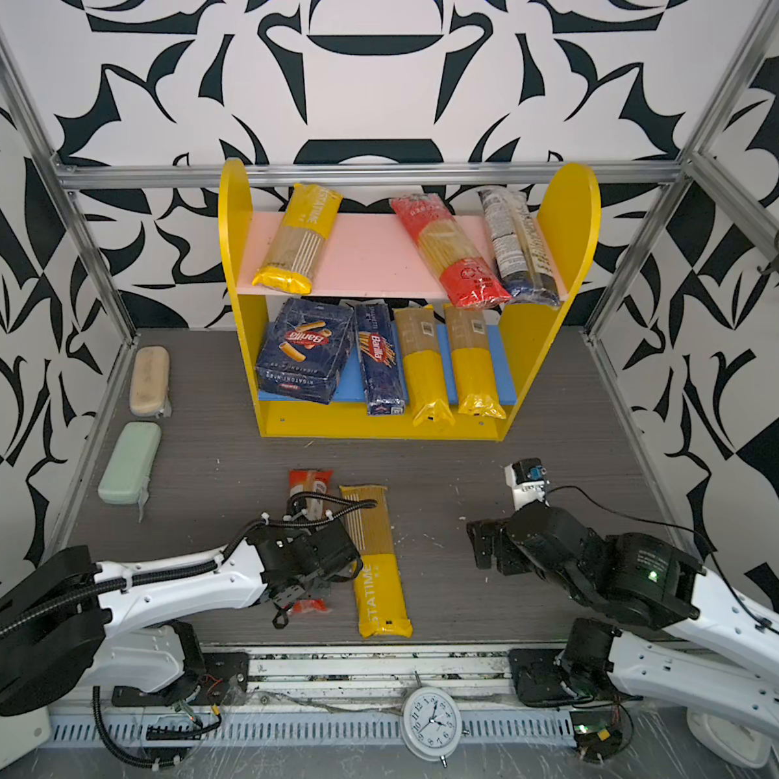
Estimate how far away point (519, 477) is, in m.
0.65
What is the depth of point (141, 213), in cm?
102.7
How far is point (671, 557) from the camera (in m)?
0.49
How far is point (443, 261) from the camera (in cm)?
72.1
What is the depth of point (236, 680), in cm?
74.3
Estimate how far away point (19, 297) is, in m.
0.87
